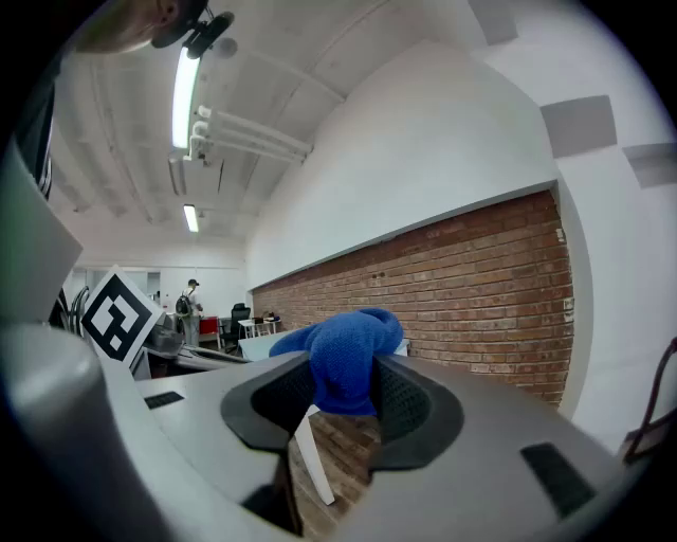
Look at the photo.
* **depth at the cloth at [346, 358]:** 86 mm
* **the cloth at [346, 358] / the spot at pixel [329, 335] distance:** 17 mm
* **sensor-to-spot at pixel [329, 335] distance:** 92 mm
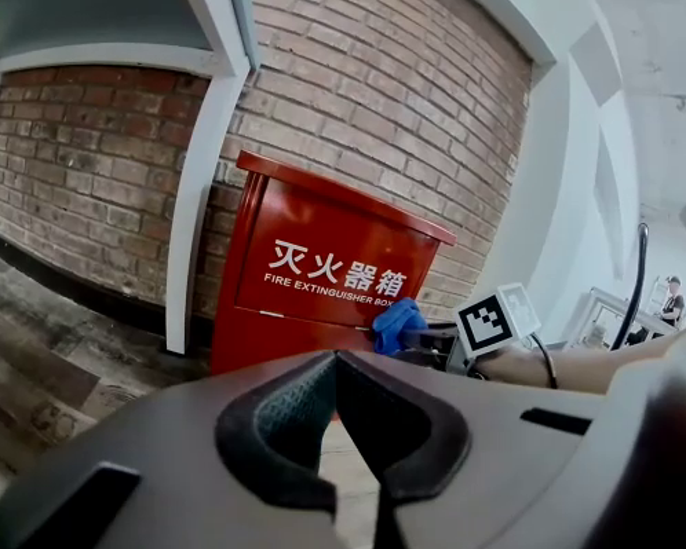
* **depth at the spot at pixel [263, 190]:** 239 mm
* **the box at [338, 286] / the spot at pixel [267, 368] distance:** 234 mm
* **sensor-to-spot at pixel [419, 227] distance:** 307 mm
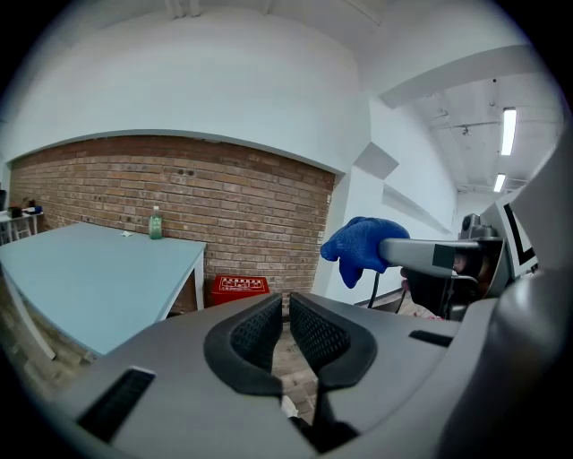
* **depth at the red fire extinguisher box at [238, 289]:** 787 mm
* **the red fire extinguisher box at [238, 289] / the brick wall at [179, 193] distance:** 736 mm
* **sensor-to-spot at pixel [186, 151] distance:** 707 mm
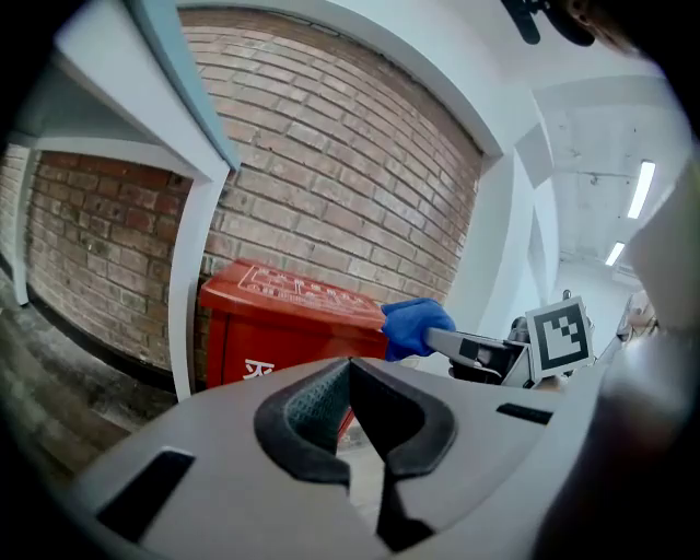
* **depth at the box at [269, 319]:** 207 mm
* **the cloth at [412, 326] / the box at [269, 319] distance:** 196 mm
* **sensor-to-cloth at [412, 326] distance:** 216 mm
